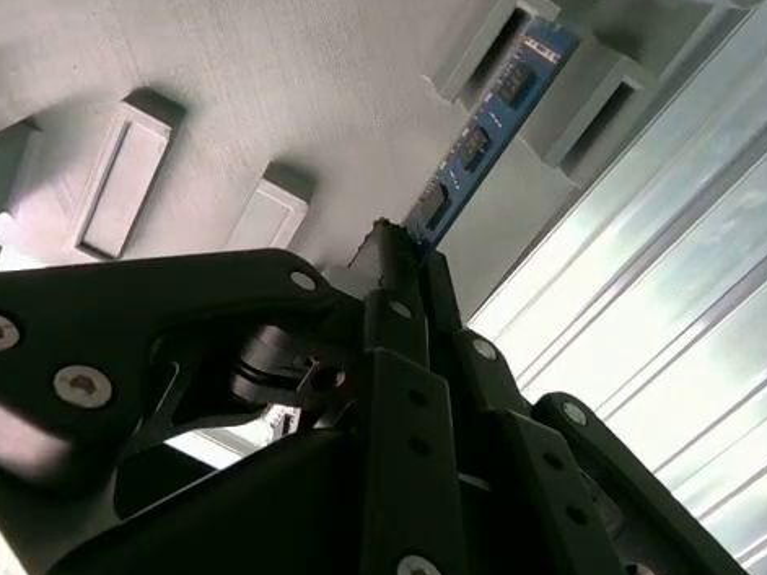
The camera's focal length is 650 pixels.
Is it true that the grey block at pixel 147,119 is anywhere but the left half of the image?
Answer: no
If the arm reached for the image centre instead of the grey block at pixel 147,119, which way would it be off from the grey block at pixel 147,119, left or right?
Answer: right
